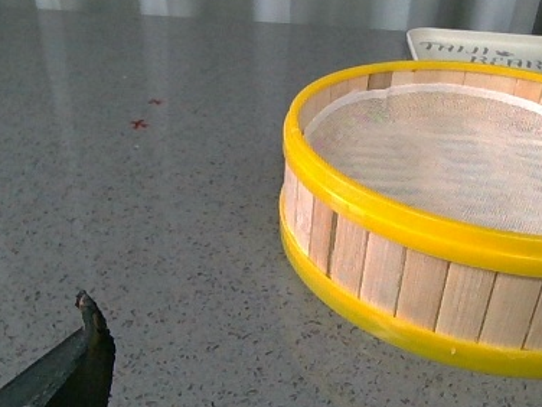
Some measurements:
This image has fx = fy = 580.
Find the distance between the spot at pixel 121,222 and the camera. 32.9 centimetres.
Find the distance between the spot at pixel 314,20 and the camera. 73.6 centimetres.
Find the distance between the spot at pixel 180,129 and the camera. 44.3 centimetres.
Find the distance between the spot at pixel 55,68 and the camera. 56.6 centimetres.
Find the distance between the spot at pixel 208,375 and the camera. 23.2 centimetres.
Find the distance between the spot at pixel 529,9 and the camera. 70.4 centimetres.
